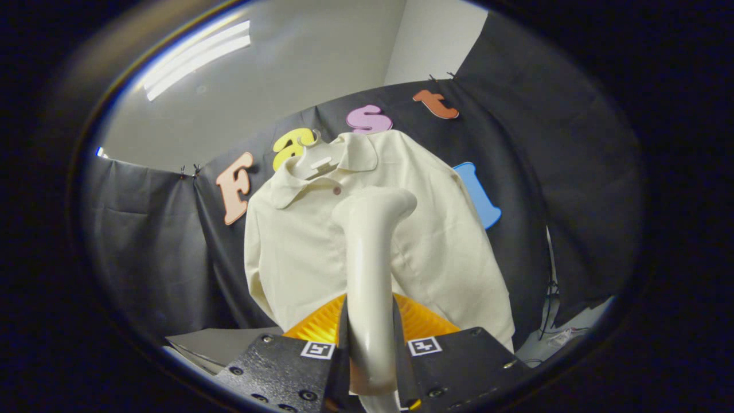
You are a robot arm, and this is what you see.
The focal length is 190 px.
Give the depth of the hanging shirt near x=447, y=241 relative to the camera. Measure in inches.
11.7 in
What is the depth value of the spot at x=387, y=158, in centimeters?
36.2 cm
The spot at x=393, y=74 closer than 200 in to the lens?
Yes
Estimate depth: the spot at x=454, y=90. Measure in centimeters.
81.2 cm
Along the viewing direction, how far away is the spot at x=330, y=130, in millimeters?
772 mm
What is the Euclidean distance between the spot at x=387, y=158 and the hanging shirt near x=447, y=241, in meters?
0.214 m
